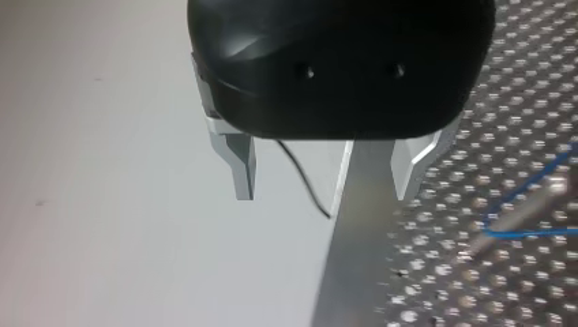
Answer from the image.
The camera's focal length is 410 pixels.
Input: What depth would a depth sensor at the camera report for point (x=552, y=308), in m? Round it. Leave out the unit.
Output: 0.31
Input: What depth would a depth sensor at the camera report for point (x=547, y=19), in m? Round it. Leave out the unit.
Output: 0.39
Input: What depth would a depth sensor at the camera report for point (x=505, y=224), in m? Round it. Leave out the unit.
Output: 0.33
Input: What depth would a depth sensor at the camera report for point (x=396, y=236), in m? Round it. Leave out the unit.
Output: 0.34
